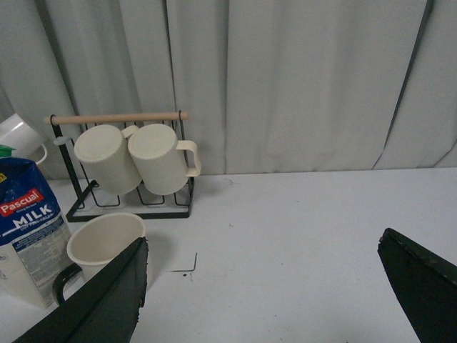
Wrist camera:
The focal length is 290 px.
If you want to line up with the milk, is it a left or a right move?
Left
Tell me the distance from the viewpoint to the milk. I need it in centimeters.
Around 32.5 centimetres
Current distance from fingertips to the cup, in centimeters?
Around 36.4 centimetres
